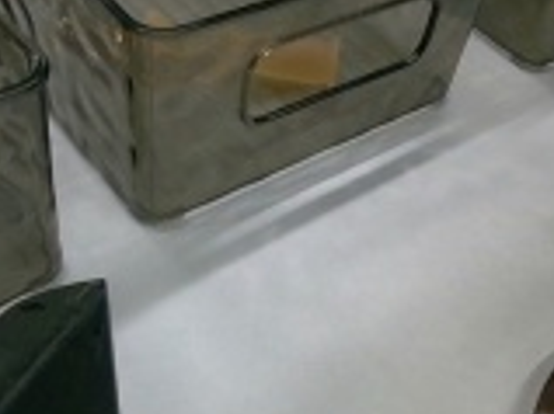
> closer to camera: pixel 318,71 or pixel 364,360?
Pixel 364,360 is nearer the lens.
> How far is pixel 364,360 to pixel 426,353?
About 2.1 cm.
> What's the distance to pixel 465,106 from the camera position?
32.3 cm.
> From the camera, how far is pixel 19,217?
Estimated at 20.8 cm.
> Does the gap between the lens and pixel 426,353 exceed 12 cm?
Yes
